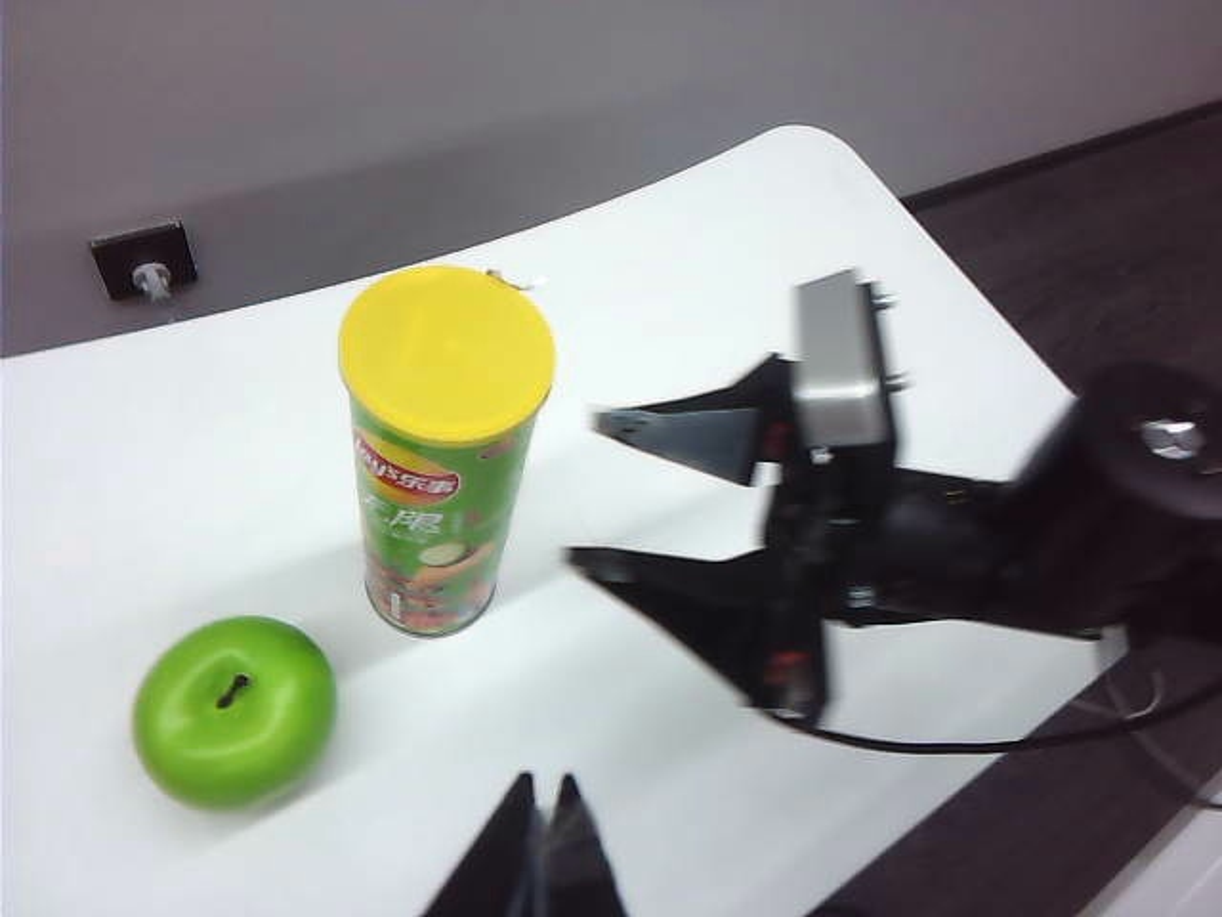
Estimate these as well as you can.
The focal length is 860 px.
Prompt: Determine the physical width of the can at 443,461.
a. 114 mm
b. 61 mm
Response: b. 61 mm

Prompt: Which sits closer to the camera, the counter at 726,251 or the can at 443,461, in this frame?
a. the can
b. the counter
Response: a. the can

